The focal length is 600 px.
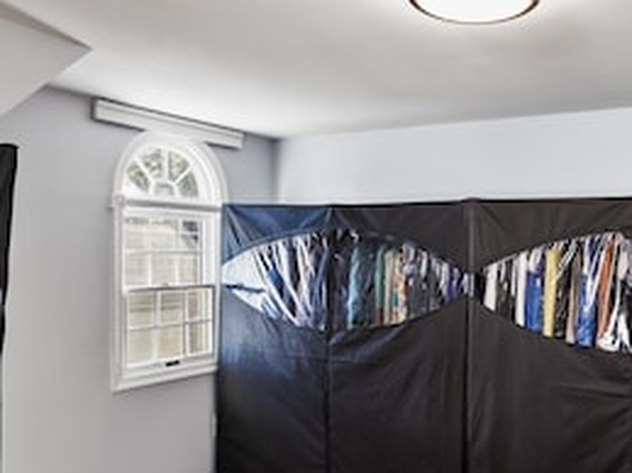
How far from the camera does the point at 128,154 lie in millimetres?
3677

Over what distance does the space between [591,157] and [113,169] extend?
101 inches

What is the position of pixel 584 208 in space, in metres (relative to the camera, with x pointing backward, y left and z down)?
(-2.60, -1.27, -0.13)

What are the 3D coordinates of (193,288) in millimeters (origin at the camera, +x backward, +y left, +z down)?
(-4061, 671, 337)

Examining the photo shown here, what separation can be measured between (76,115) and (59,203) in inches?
17.8

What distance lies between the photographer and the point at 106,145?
3.60 meters

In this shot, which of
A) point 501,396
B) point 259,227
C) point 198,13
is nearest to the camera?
point 198,13

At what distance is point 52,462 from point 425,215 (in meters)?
2.18

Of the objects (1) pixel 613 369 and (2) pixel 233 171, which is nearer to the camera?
(1) pixel 613 369

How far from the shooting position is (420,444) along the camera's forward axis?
3084mm

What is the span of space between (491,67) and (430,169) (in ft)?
3.96

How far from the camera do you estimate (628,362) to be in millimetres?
2389

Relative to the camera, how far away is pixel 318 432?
11.5 feet

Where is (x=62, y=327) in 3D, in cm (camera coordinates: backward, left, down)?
(-340, 116, 46)

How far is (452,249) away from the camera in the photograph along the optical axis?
304 centimetres

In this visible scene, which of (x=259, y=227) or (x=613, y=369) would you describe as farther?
(x=259, y=227)

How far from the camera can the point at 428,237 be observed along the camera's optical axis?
315 cm

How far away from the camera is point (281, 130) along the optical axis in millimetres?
4099

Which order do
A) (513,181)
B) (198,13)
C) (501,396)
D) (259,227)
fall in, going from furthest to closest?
1. (259,227)
2. (513,181)
3. (501,396)
4. (198,13)

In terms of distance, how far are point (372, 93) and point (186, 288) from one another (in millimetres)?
1744

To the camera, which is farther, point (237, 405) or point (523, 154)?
point (237, 405)

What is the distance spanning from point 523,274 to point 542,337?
1.07ft

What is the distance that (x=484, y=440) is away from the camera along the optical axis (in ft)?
9.33
